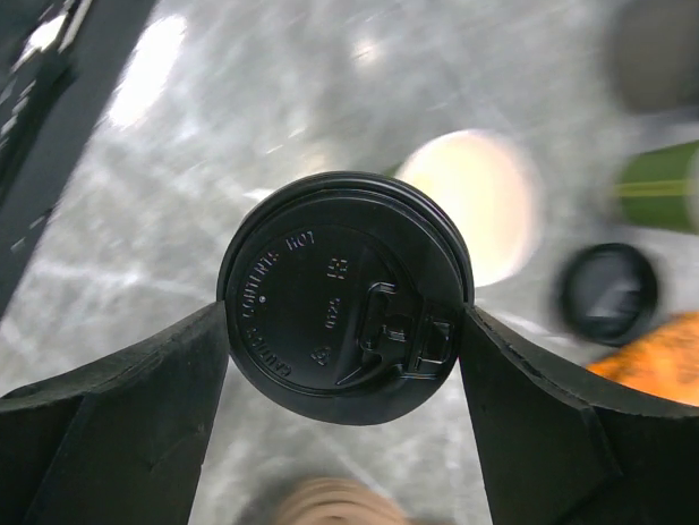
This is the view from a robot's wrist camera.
Please tell me the depth of the black lid located at (327, 273) as seen from the camera. (Unit: inches) Digits only.
Answer:
5.7
Please tell me the depth of point (546, 200) as seen from the camera. (Unit: inches) Digits only.
Answer:
15.5
Please tell me the depth of point (182, 30) as seen from the camera. (Unit: inches) Digits only.
Answer:
11.6
Please tell me the depth of point (397, 220) as seen from the camera. (Unit: inches) Digits only.
Answer:
5.6
